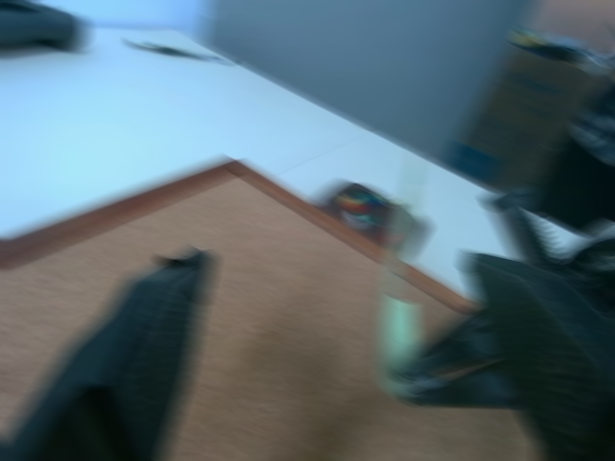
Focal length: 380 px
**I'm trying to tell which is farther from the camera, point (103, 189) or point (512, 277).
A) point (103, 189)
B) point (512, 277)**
A

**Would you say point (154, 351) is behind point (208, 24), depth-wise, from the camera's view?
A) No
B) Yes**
A

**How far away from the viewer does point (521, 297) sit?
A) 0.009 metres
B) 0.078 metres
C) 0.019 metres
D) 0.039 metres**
B

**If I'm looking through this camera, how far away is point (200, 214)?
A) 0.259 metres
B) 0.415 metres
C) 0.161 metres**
A

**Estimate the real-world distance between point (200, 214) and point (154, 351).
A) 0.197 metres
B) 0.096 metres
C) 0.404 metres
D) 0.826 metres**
A

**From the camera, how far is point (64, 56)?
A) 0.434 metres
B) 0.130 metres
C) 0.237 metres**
A

